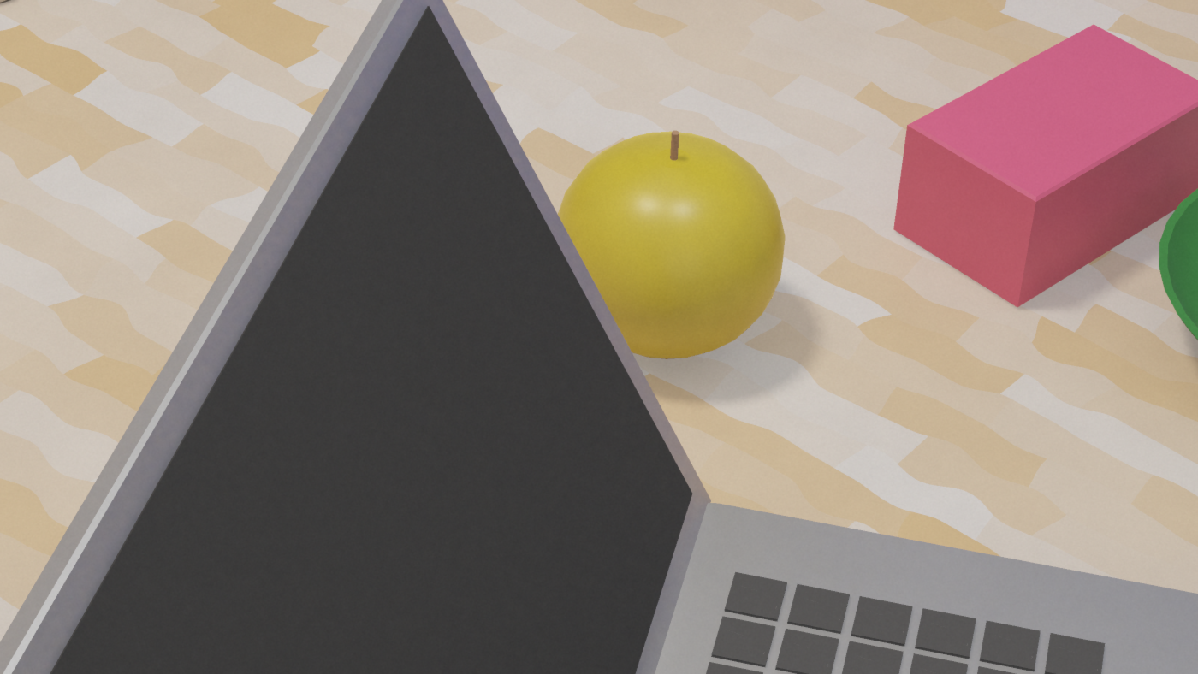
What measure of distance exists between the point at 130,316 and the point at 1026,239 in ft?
1.014

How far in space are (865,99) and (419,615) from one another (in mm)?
422

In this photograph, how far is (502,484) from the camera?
0.658 m

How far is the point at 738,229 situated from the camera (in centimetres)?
80.3

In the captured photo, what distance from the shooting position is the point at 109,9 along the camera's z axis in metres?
1.003

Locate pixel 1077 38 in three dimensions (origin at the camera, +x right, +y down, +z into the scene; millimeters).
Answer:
(177, -111, 918)

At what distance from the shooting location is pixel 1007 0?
3.373 ft

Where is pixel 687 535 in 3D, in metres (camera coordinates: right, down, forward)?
(0.027, 0.060, 0.755)

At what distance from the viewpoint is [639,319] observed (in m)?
0.807

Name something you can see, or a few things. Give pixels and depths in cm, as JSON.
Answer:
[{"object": "block", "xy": [1050, 163], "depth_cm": 85.6}]

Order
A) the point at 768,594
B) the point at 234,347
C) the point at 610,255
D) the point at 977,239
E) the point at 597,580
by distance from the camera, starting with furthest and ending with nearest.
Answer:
the point at 977,239
the point at 610,255
the point at 768,594
the point at 597,580
the point at 234,347

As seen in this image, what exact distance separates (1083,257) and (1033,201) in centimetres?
5.4

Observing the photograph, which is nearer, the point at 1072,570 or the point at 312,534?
the point at 312,534

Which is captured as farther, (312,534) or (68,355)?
(68,355)

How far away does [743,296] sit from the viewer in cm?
80.9

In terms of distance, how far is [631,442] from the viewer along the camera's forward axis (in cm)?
73.2

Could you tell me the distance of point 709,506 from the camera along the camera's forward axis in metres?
0.771

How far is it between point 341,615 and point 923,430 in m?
0.296
